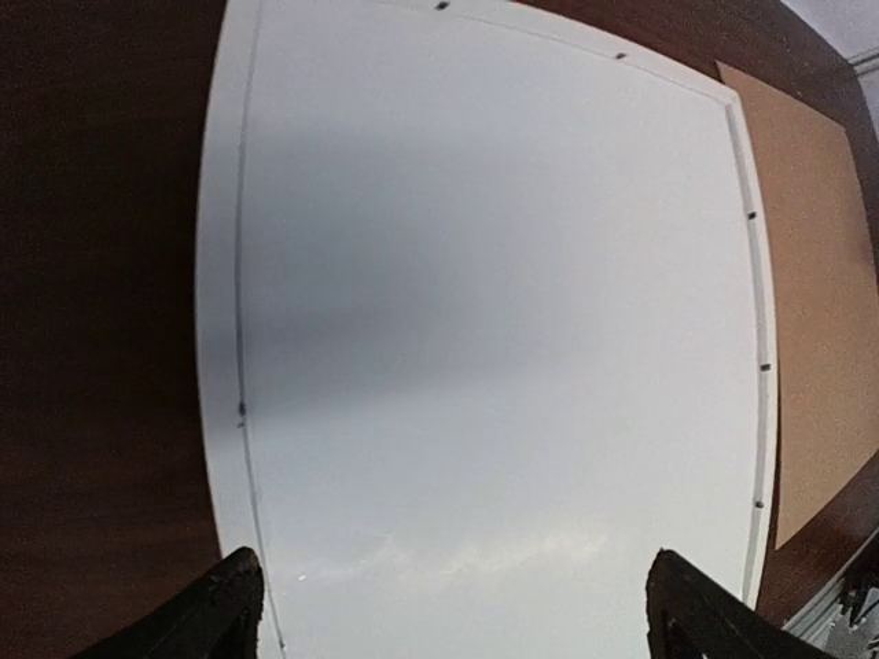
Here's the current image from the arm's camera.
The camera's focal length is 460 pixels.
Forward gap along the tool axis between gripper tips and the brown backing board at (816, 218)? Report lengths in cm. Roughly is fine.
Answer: 29 centimeters
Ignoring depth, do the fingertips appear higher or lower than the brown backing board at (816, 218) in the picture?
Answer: Lower
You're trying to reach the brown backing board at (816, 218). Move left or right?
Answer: Right
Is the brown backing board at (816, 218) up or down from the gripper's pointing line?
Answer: Up
